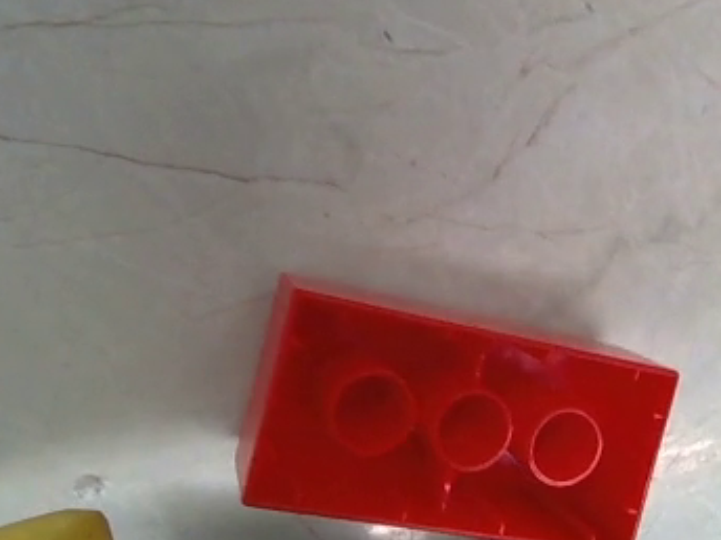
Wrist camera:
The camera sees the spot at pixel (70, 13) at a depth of 12.6 centimeters.
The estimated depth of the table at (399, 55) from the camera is 13.6 centimeters.
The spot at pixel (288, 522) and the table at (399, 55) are 8.1 centimeters apart.
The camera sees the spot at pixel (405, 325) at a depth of 12.1 centimeters.
